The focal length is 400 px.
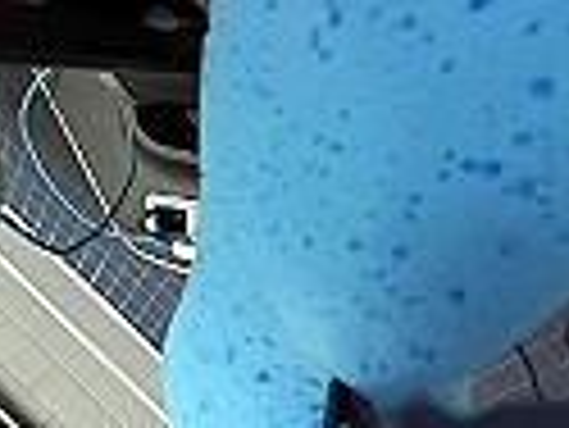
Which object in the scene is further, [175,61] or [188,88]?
[188,88]

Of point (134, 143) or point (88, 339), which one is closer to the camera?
point (134, 143)

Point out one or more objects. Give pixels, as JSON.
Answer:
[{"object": "sponge", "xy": [407, 207]}]

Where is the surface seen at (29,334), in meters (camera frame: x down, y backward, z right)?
(0.307, -1.011, -0.648)

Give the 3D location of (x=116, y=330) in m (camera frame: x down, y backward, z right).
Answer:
(0.323, -1.105, -0.467)

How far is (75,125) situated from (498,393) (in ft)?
2.62

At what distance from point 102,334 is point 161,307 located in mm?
231

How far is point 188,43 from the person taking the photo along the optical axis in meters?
0.20

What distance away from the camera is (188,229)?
1.392ft

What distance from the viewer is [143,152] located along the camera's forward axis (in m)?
0.40

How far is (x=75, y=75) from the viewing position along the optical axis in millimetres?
416

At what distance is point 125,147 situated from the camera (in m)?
0.41

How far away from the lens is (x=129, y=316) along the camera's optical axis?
1063 millimetres

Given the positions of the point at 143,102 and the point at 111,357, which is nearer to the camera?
the point at 143,102

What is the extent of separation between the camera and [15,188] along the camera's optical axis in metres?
1.06

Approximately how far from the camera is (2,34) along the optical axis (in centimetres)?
12.4

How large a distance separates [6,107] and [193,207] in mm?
744

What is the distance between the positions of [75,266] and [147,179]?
793 mm
